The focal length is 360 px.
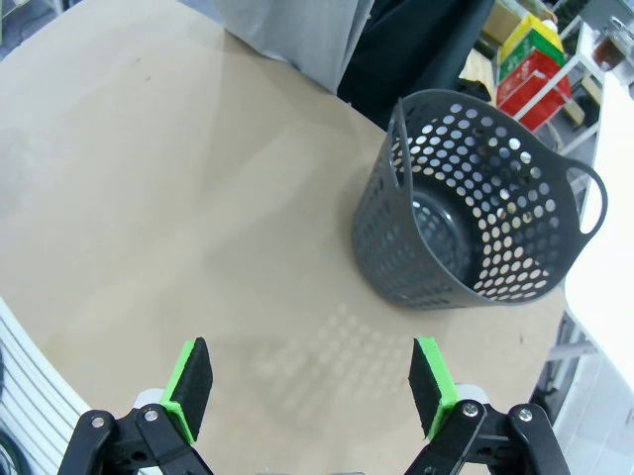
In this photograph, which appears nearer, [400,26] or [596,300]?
[400,26]

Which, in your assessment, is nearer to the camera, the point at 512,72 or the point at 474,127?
the point at 474,127

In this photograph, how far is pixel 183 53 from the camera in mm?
533

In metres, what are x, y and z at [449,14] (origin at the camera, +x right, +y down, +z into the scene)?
(0.187, -0.331, 0.410)

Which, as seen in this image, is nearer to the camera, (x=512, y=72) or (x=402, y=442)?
(x=402, y=442)

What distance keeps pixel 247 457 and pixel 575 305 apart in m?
0.618

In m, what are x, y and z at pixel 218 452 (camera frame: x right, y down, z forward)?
(-0.119, 0.246, 0.370)

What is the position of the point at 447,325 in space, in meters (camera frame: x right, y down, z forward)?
(0.185, 0.111, 0.481)

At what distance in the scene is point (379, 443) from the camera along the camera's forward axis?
16.25 inches

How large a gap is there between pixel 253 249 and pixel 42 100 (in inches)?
18.61

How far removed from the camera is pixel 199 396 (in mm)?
119

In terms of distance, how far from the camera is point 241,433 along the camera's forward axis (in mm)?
384

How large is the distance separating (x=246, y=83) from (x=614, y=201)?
913 mm

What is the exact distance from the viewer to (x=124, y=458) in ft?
0.267

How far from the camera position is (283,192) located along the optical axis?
1.607ft

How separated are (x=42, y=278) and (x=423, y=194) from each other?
561mm

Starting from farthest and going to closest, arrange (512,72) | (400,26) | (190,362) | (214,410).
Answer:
(512,72)
(400,26)
(214,410)
(190,362)

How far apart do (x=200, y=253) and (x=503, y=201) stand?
405 millimetres

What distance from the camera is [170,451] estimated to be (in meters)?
0.077

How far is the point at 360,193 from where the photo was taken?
51.4 cm

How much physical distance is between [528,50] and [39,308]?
237.7 cm

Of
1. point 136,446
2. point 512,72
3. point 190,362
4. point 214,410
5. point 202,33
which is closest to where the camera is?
point 136,446

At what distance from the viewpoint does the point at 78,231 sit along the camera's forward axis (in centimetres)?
41.1
